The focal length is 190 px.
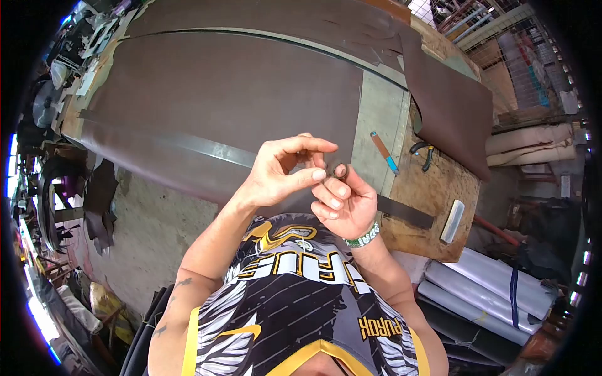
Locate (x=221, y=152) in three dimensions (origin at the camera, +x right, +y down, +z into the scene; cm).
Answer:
(-23.6, -12.3, 51.0)

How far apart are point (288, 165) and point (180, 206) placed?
4.492ft

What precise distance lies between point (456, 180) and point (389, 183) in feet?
1.278

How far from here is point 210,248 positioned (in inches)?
11.54

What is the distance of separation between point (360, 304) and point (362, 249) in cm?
12.1

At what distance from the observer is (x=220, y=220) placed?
28.3cm

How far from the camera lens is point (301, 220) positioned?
15.97 inches

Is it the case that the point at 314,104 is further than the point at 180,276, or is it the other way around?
the point at 314,104

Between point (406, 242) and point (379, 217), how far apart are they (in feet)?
0.575

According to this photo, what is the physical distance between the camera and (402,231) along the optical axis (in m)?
0.617

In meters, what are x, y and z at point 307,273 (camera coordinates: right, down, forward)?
(0.005, 0.106, 0.247)

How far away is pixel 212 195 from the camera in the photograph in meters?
0.524

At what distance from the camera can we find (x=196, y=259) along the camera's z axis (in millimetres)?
298

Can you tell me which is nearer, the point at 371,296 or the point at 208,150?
the point at 371,296

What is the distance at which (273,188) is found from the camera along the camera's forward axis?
0.239 meters

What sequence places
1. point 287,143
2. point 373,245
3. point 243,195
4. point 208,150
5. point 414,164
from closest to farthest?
point 287,143
point 243,195
point 373,245
point 208,150
point 414,164

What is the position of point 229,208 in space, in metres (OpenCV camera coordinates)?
(-0.112, 0.021, 0.277)

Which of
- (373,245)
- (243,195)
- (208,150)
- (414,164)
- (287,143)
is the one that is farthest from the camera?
(414,164)

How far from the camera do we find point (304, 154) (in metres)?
0.291

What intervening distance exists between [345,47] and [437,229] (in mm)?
791

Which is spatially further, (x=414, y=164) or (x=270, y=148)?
(x=414, y=164)

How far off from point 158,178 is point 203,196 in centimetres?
19.0

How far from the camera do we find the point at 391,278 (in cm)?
33.0
